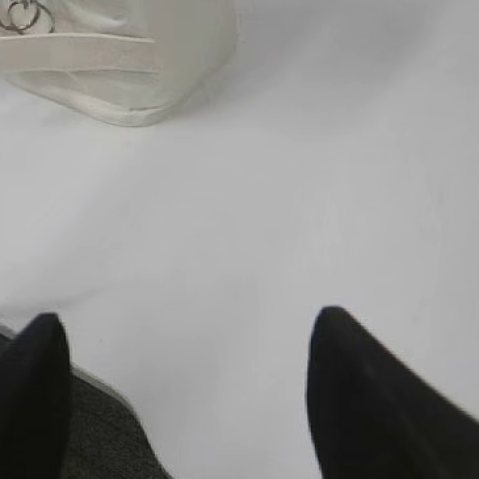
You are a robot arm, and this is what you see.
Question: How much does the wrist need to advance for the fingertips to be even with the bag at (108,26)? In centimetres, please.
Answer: approximately 29.3 cm

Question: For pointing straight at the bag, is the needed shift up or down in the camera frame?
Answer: up

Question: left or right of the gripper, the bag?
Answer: left

